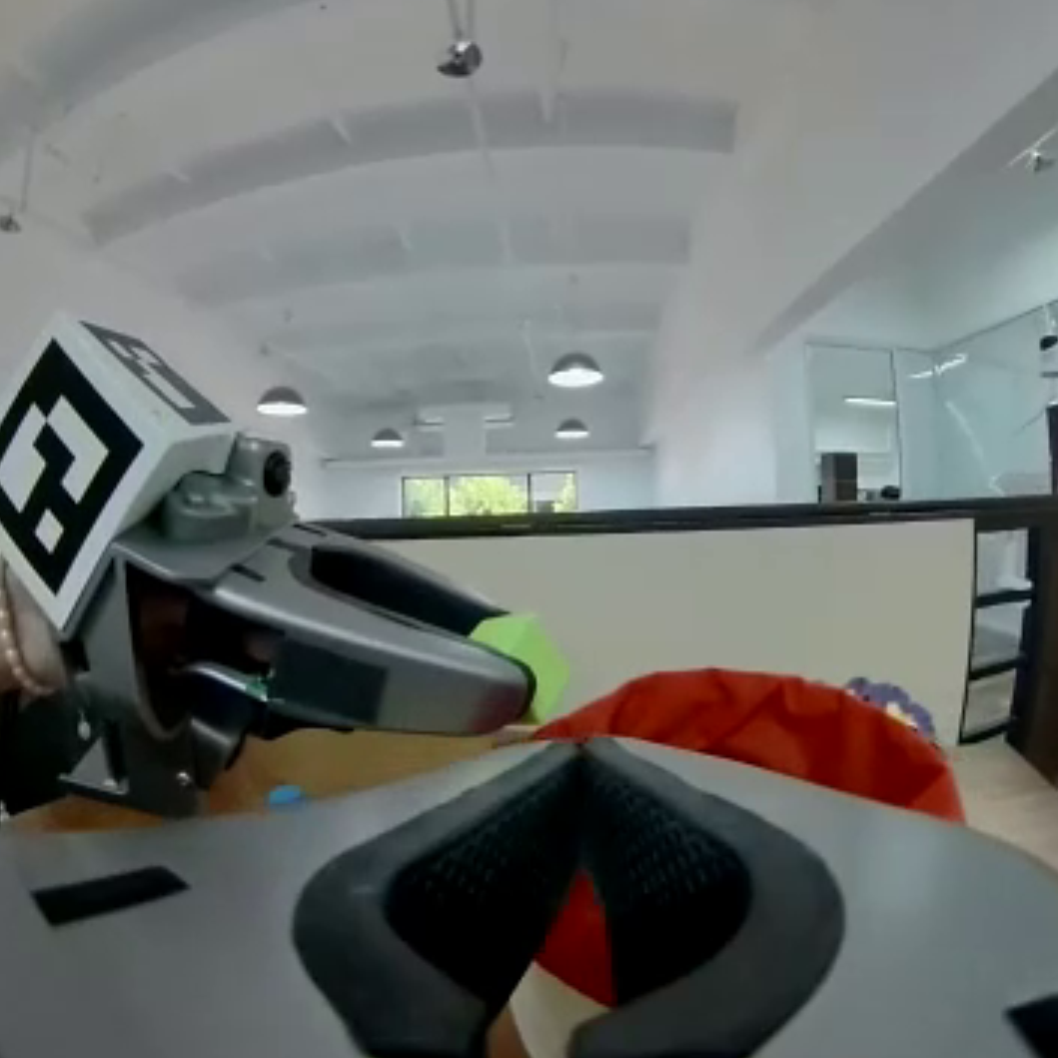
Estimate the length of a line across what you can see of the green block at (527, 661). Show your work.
Physical size ≈ 3.6 cm
Endpoints: (498, 619), (556, 702)
Size in the image = √((556 − 498)² + (702 − 619)²) = 101 px
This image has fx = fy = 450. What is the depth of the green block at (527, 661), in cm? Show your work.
Depth = focal length × physical size / size in the image = 450 × 3.6 / 101 = 16.0 cm
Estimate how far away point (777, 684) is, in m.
0.230
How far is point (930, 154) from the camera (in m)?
1.119
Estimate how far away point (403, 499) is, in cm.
597.7
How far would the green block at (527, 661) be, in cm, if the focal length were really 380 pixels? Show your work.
Depth = focal length × physical size / size in the image = 380 × 3.6 / 101 = 13.5 cm
